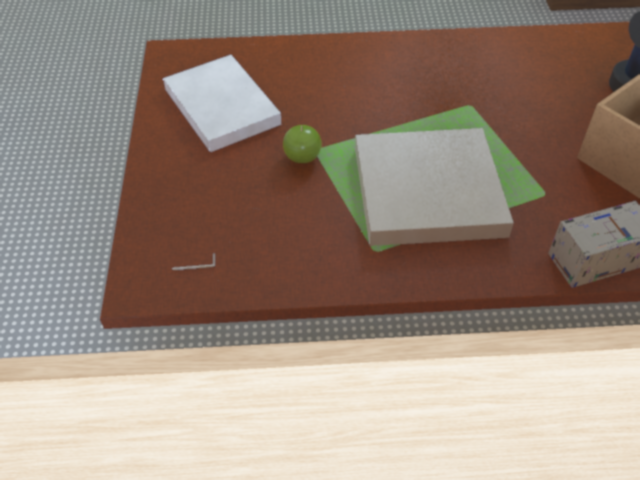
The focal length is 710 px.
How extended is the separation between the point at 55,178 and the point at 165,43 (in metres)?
0.85

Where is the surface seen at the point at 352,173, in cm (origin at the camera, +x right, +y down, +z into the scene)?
(5.6, -11.5, 122.2)

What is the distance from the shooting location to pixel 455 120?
1307 mm

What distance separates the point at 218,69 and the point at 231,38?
145 mm

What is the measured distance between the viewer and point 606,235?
1029 millimetres

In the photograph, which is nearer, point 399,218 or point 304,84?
point 399,218

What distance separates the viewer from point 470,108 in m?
1.33

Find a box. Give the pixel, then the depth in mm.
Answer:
(430, 187), 1149 mm

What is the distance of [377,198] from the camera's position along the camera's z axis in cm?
113.4

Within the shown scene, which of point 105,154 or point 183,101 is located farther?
point 105,154

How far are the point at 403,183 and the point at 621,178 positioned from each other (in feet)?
1.22

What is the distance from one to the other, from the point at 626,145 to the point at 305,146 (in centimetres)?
52.3

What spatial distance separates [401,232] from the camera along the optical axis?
1098 millimetres

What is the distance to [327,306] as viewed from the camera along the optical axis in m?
1.05

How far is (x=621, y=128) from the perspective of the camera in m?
1.14

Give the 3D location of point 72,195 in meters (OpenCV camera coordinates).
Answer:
(-0.730, -0.131, 2.087)

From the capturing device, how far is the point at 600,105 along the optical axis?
1.15m

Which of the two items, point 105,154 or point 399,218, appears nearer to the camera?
point 399,218
